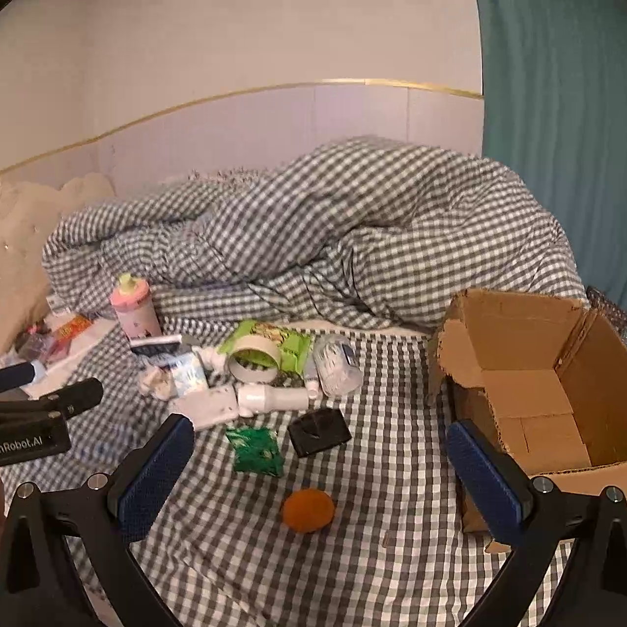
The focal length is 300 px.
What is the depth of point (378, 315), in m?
0.55
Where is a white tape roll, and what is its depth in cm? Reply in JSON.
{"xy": [249, 342], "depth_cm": 43.7}
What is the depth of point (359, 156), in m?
0.45
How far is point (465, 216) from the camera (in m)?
0.49
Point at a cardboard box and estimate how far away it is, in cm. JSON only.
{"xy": [544, 376], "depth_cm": 41.8}
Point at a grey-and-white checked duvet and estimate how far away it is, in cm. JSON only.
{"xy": [364, 234], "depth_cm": 49.1}
